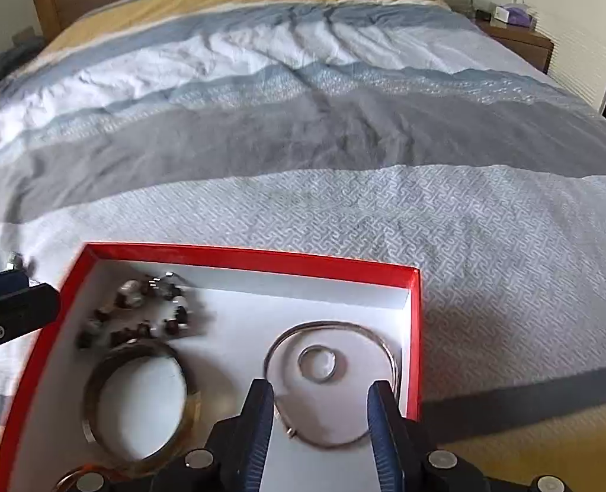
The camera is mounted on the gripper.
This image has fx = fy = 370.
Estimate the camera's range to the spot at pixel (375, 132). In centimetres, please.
31.7
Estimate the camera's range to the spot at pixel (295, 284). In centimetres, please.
19.9
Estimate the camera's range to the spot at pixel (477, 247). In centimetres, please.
22.0
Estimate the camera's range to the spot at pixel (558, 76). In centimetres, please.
115.8
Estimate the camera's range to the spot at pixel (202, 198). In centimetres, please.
27.2
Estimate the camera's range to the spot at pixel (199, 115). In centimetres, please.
38.4
